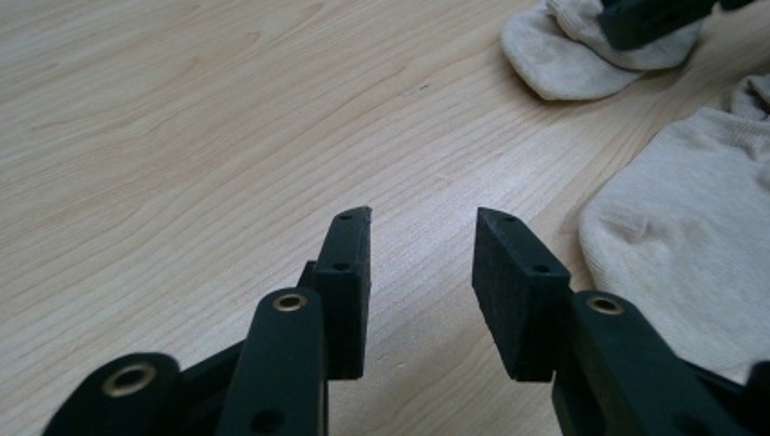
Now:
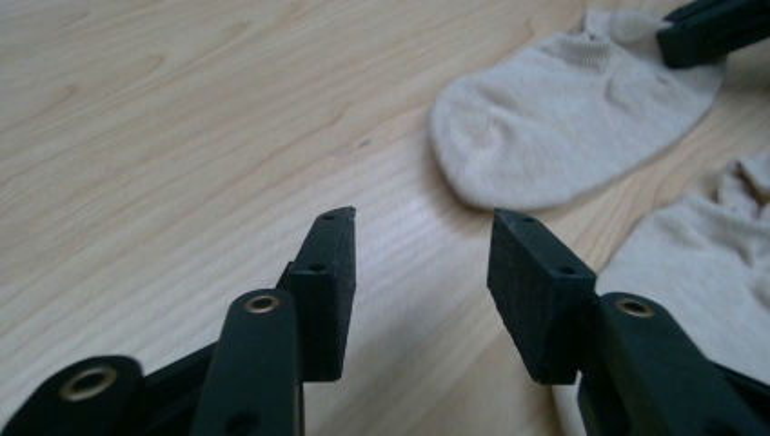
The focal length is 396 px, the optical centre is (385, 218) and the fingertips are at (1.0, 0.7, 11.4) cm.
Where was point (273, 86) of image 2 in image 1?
[348, 49]
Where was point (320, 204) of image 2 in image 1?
[392, 130]
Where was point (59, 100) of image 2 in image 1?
[187, 68]
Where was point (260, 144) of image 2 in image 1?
[341, 91]
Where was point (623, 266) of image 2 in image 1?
[642, 163]
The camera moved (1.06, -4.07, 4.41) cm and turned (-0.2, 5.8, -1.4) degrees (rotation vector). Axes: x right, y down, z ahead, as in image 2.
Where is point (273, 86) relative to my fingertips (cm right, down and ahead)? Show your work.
Match in image 1: (348, 49)
Lens distortion: small
Corrected for the turn = (348, 49) rotated by (0.2, -5.8, 1.4) degrees = (311, 44)
Disparity in y = 44 - 86 = -42 px
Pixels from centre = 44 - 218 = -174 px
Depth = (focal length * move down - pixels from centre * move ahead) / disparity = (396 * (-4.07) - (-174) * 4.41) / (-42) = (-1611.72 - (-767.34)) / (-42) = -844.38 / (-42) = 20.1 cm
Right of the camera = (x - centre x) * depth / focal length = (273 - 385) * 20.1 / 396 = -5.7 cm
Down from the camera = (y - centre y) * depth / focal length = (86 - 218) * 20.1 / 396 = -6.7 cm
Offset = (right, down, depth) - fingertips = (-5.7, -6.7, 20.1) - (1.0, 0.7, 11.4) = (-6.7, -7.4, 8.7) cm
Would closing now pinch that exact spot? no
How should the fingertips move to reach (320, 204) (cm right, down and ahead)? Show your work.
Match in image 1: (392, 130)
Lens distortion: small
Corrected for the turn = (392, 130) rotated by (0.2, -5.8, 1.4) degrees = (354, 128)
Disparity in y = 128 - 204 = -76 px
Pixels from centre = 128 - 218 = -90 px
Depth = (focal length * move down - pixels from centre * move ahead) / disparity = (396 * (-4.07) - (-90) * 4.41) / (-76) = (-1611.72 - (-396.9)) / (-76) = -1214.82 / (-76) = 16.0 cm
Right of the camera = (x - centre x) * depth / focal length = (320 - 385) * 16.0 / 396 = -2.6 cm
Down from the camera = (y - centre y) * depth / focal length = (204 - 218) * 16.0 / 396 = -0.6 cm
Offset = (right, down, depth) - fingertips = (-2.6, -0.6, 16.0) - (1.0, 0.7, 11.4) = (-3.6, -1.3, 4.6) cm
Would closing now pinch that exact spot? no
